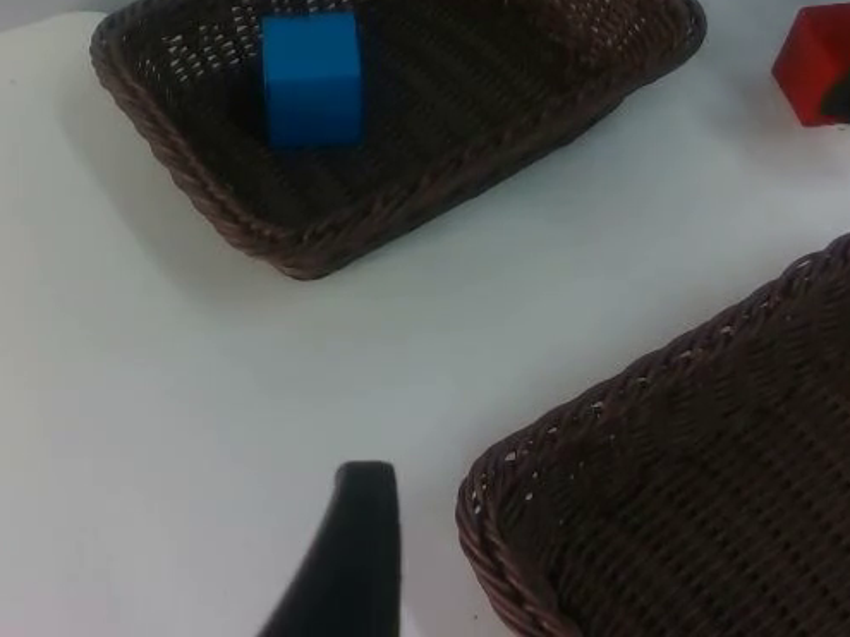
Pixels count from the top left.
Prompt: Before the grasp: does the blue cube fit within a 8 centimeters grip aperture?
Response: Yes

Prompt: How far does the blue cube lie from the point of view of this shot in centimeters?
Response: 54.4

